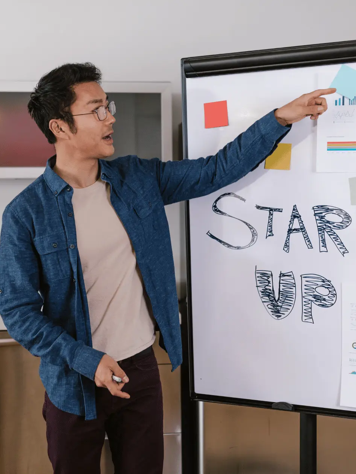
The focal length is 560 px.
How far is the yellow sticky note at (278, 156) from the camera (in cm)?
144.2
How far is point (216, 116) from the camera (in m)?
1.52
